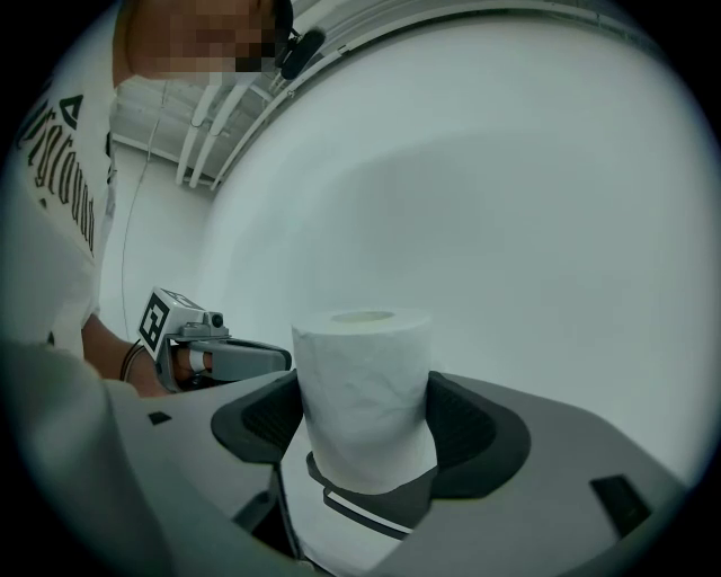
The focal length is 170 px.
<question>Need depth of the spot at pixel (x=459, y=262) from the camera.
[A] 7.6 inches
[B] 18.3 inches
[C] 4.9 inches
[D] 11.8 inches</question>
<answer>[A]</answer>
<question>Who's farther from the camera here, the spot at pixel (x=310, y=338) or the spot at pixel (x=283, y=230)?
[A] the spot at pixel (x=310, y=338)
[B] the spot at pixel (x=283, y=230)</question>
<answer>[B]</answer>
<question>Measure how much further back the spot at pixel (x=341, y=194) is relative to the spot at pixel (x=252, y=382).
[A] 17.6 inches
[B] 30.9 inches
[C] 10.0 inches
[D] 54.4 inches</question>
<answer>[C]</answer>
<question>nearer the camera? the spot at pixel (x=496, y=337) or the spot at pixel (x=259, y=254)
[A] the spot at pixel (x=496, y=337)
[B] the spot at pixel (x=259, y=254)</question>
<answer>[A]</answer>
<question>Length of the straight line joining the spot at pixel (x=310, y=338) and the spot at pixel (x=283, y=230)?
[A] 9.7 inches
[B] 17.1 inches
[C] 5.6 inches
[D] 30.0 inches</question>
<answer>[B]</answer>
<question>If I drew a straight line from the spot at pixel (x=341, y=194) to the spot at pixel (x=252, y=382), how long would it be?
[A] 7.3 inches
[B] 3.9 inches
[C] 25.3 inches
[D] 13.6 inches</question>
<answer>[D]</answer>
<question>Tell me the distance between the spot at pixel (x=259, y=254) and the spot at pixel (x=496, y=337).
[A] 63.5 inches
[B] 38.3 inches
[C] 23.1 inches</question>
<answer>[C]</answer>
